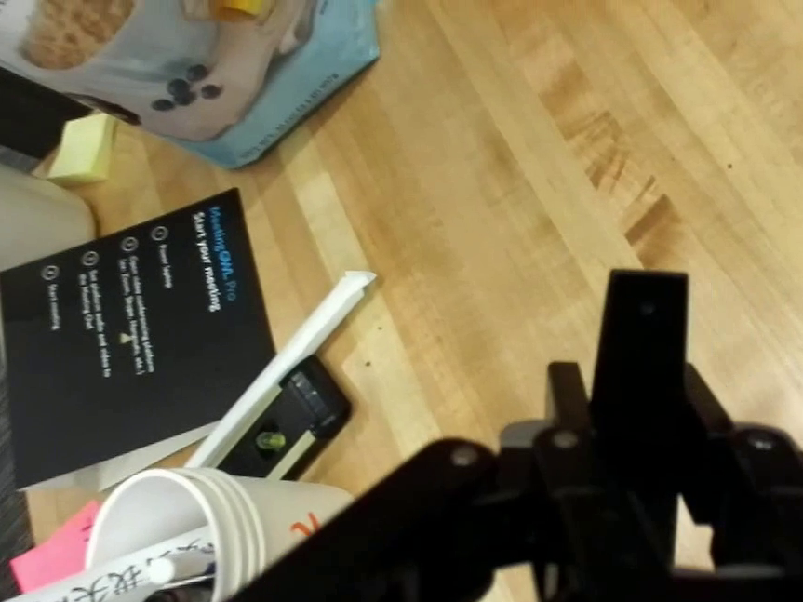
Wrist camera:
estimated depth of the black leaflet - 43.3 cm
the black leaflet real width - 17.1 cm
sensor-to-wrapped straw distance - 39.1 cm
